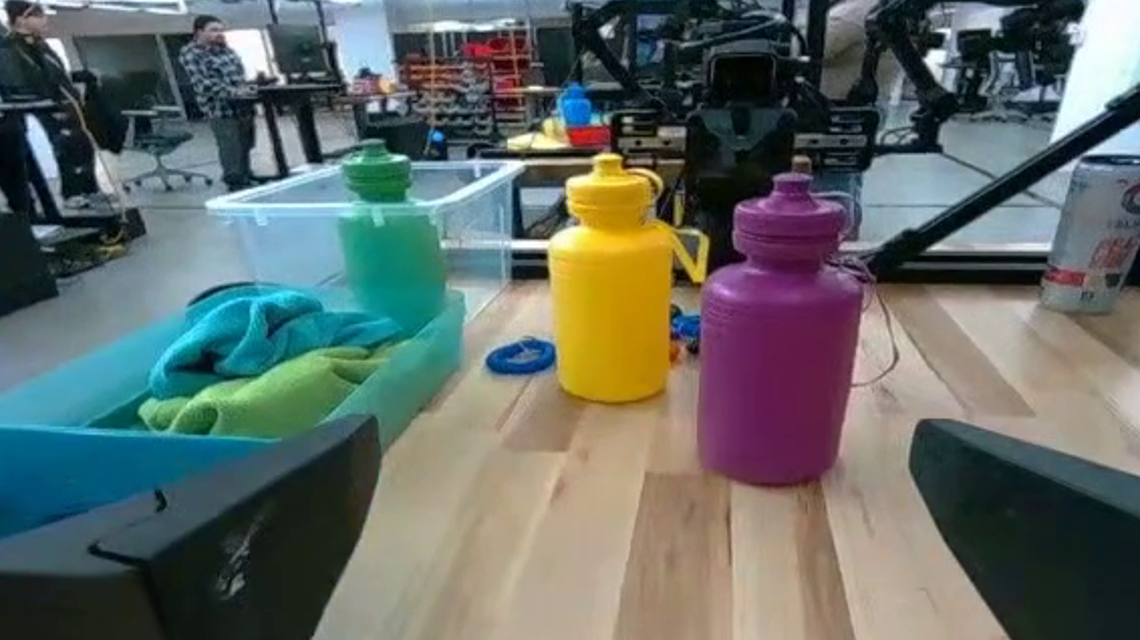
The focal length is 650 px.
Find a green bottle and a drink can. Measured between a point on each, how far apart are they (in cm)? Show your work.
Green bottle: at (395, 262), depth: about 57.2 cm
Drink can: at (1116, 182), depth: about 60.0 cm
Difference across the image: about 66.6 cm
Depth difference = 60.0 - 57.2 = 2.8 cm
Straight-line distance = sqrt(difference across the image^2 + depth difference^2) = sqrt(66.6^2 + 2.8^2) = 66.7 cm
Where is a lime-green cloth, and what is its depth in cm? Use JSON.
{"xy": [270, 405], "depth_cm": 40.1}
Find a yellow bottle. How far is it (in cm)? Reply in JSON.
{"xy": [609, 254], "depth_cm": 44.7}
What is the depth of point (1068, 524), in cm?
7.2
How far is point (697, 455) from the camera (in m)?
0.435
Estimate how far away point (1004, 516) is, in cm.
8.2
